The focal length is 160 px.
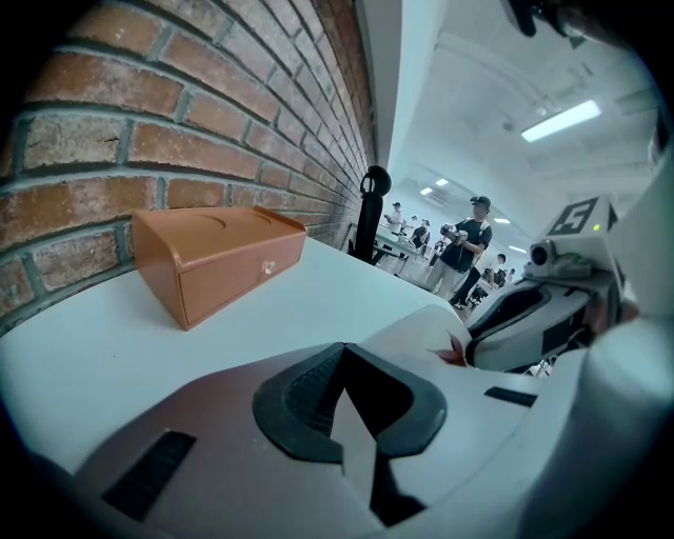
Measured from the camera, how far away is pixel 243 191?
271mm

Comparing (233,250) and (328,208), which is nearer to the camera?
(233,250)

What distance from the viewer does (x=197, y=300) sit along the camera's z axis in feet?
0.381

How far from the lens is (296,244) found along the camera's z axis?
289 mm

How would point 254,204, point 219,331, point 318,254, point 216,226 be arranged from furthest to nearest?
point 318,254, point 254,204, point 216,226, point 219,331

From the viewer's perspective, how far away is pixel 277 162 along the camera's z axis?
31.7cm

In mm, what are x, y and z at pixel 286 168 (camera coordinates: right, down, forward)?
(-136, -255, 360)

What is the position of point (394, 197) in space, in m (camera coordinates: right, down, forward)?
(1.290, -1.667, 3.470)

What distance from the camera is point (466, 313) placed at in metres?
2.773

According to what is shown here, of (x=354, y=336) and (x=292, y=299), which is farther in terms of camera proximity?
(x=292, y=299)

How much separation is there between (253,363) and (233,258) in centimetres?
10.6

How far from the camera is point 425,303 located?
0.397m

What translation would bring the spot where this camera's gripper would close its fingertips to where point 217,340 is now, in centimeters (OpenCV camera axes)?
(-12.5, 1.7, 1.3)

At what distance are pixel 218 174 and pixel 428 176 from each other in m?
3.518

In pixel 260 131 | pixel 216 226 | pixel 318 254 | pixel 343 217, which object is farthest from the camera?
pixel 343 217

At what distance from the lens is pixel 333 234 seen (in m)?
1.168

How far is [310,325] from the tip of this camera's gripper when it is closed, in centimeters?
9.6

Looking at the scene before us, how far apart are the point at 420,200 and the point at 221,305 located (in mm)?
4105

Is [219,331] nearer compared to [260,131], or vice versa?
[219,331]

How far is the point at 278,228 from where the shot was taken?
0.259 metres

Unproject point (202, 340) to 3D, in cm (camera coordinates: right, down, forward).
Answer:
(-12.9, 6.9, 11.4)

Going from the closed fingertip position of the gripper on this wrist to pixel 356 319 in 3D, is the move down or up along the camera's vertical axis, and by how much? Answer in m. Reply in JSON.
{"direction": "down", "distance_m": 0.027}

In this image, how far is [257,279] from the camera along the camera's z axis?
0.677ft

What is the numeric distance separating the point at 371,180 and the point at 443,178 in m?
2.542

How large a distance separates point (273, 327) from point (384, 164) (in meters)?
1.718

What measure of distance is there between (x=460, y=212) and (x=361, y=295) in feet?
13.940

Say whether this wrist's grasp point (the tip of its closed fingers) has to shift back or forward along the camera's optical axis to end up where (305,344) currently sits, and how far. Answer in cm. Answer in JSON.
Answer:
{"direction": "forward", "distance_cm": 5.4}
